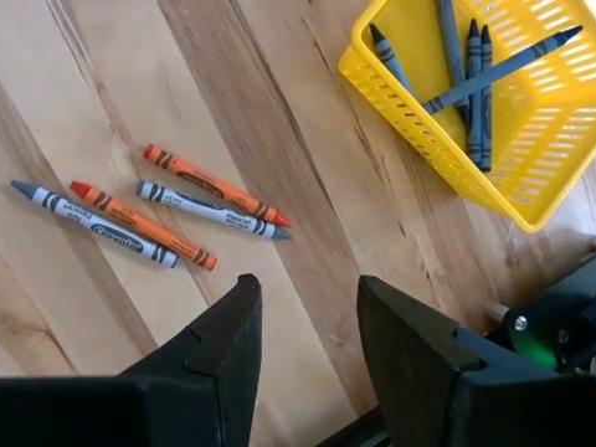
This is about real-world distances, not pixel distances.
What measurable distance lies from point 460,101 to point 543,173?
0.218ft

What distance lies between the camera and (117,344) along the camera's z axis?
0.738 feet

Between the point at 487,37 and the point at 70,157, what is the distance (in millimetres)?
259

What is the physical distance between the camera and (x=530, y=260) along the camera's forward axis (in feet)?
1.014

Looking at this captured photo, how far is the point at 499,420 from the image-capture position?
0.051 metres

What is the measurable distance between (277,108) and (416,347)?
0.619ft

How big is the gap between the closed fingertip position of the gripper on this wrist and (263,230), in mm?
130

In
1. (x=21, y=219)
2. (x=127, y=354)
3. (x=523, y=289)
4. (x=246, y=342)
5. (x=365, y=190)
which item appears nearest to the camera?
(x=246, y=342)

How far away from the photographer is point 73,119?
20.3cm

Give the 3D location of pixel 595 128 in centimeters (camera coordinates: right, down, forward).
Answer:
(17.5, -5.6, 24.4)

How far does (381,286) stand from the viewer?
0.098 m

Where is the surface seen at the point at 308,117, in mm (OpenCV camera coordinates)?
(6, -64, 241)

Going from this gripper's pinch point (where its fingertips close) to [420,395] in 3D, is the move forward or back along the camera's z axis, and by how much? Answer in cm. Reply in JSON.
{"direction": "back", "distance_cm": 3.8}

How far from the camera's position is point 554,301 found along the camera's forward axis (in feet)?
0.944

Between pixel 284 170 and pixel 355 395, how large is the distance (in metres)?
0.162

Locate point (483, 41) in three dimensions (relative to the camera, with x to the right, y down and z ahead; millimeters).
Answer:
(117, -116, 260)

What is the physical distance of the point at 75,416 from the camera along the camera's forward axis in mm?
33

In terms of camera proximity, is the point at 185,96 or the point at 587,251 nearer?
the point at 185,96

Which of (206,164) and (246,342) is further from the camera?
(206,164)

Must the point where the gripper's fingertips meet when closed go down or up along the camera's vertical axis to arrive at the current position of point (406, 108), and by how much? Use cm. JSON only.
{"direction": "up", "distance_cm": 7.9}

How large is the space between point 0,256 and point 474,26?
307 millimetres

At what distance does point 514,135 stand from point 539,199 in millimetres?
61

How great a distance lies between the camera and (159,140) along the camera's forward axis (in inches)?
8.56

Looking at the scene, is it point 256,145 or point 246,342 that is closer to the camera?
point 246,342

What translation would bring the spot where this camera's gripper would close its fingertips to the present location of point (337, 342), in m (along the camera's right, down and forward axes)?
(0.020, 0.060, 0.159)

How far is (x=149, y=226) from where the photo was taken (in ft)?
0.706

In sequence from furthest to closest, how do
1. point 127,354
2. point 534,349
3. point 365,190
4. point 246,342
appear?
1. point 534,349
2. point 365,190
3. point 127,354
4. point 246,342
